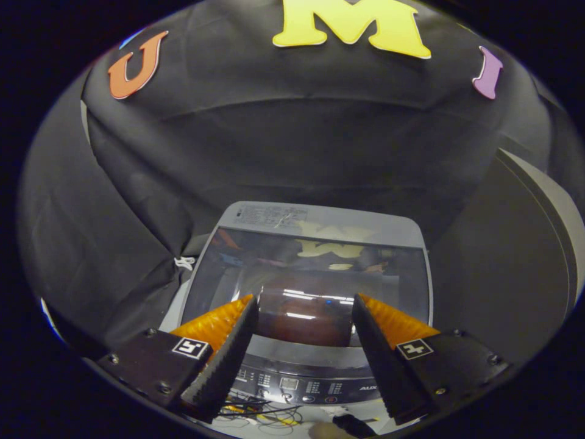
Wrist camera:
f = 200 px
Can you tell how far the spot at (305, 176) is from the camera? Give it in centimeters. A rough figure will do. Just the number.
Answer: 61
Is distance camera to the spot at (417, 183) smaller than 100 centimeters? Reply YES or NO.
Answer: YES
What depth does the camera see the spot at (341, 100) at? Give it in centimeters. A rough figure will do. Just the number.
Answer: 38
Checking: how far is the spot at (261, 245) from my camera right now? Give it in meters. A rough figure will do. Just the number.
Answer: 0.32
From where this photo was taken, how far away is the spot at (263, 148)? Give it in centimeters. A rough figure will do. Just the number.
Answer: 53
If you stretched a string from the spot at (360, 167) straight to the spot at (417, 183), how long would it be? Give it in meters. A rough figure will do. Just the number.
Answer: 0.23
